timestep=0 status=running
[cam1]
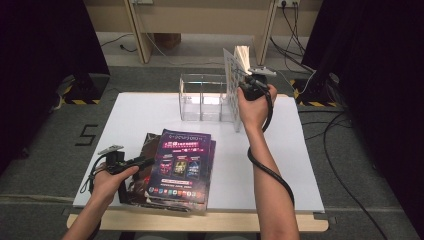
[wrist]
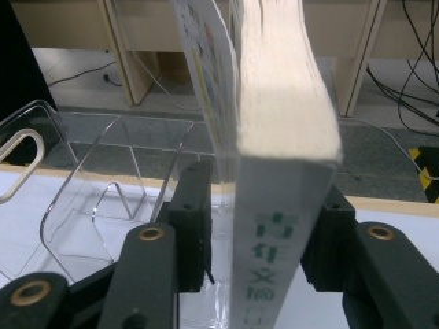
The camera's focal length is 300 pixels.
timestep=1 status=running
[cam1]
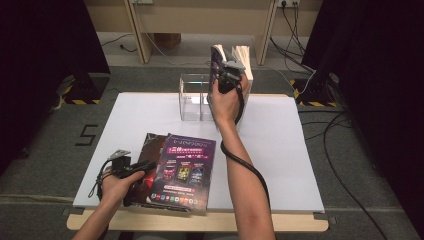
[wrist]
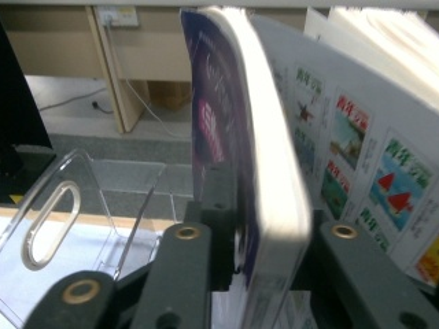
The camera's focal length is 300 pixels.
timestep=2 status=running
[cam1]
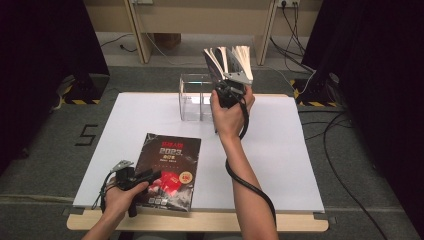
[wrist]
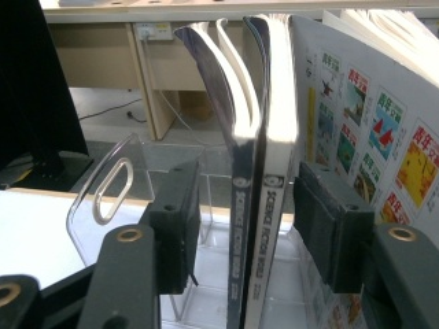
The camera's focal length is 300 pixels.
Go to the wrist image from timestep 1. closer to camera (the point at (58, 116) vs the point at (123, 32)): The point at (123, 32).
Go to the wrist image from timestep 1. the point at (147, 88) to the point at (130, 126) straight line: 28.0 cm.
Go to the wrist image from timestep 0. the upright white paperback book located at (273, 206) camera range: 5.4 cm.
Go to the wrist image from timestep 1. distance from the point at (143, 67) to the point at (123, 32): 18.1 cm.
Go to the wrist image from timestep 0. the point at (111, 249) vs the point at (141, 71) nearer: The point at (111, 249).
